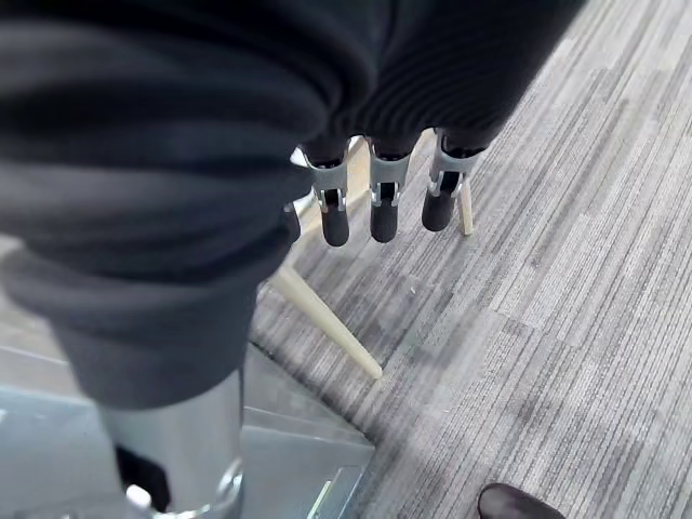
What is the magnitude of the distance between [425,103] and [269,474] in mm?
323

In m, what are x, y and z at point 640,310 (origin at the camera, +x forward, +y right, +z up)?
(0.515, 0.470, -0.053)

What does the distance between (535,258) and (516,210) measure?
0.373 feet

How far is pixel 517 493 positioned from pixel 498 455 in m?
0.055

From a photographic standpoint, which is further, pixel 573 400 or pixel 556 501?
pixel 573 400

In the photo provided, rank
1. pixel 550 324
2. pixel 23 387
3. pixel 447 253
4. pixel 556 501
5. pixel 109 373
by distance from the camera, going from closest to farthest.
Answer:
pixel 109 373, pixel 23 387, pixel 556 501, pixel 550 324, pixel 447 253

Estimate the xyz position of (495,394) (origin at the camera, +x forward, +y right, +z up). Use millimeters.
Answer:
(529, 256, -182)

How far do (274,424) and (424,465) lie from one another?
0.321 meters

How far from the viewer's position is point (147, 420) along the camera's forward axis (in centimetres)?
6.9

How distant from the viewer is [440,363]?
57.7cm

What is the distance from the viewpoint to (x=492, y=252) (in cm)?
63.9

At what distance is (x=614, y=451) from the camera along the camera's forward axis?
45.0 cm

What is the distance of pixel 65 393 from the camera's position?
6.40 inches

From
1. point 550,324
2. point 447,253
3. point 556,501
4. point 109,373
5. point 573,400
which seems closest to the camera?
point 109,373

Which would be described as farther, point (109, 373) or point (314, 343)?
point (314, 343)

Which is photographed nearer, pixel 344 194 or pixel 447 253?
pixel 344 194

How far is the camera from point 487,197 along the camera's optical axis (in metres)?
0.702

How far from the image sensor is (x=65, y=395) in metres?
0.163

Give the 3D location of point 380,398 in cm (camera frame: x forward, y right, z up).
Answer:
(58.6, 8.6, -21.0)

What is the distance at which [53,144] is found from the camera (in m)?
0.044

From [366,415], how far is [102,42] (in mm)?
610

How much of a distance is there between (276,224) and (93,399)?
0.051 metres

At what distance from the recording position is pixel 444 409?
54.4 centimetres
